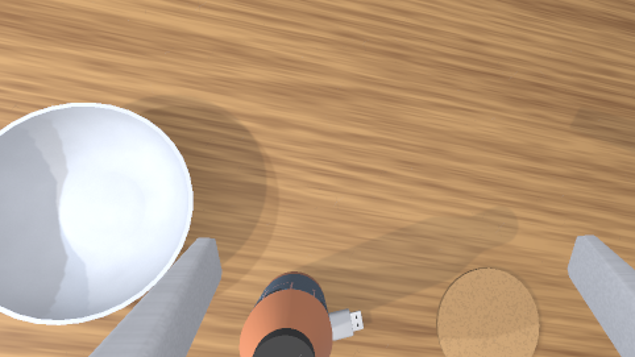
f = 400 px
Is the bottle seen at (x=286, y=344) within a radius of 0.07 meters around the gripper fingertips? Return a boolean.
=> False
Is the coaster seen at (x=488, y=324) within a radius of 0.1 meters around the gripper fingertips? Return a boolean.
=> False
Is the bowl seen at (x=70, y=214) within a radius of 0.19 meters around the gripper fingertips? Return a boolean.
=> False
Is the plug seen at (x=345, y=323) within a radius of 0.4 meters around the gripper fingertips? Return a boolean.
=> True
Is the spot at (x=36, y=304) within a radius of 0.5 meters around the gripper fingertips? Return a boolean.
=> True
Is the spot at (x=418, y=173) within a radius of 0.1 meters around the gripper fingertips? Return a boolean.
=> False
